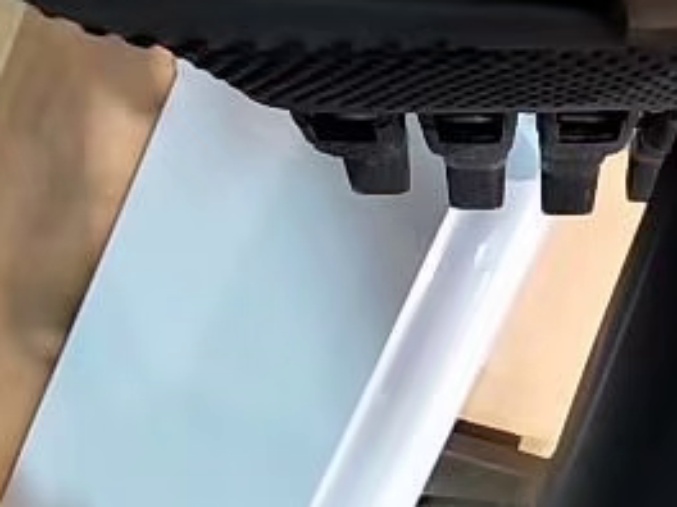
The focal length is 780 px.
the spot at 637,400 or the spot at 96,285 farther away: the spot at 96,285
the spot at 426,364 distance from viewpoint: 24.0 cm
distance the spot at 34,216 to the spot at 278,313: 20.0 cm
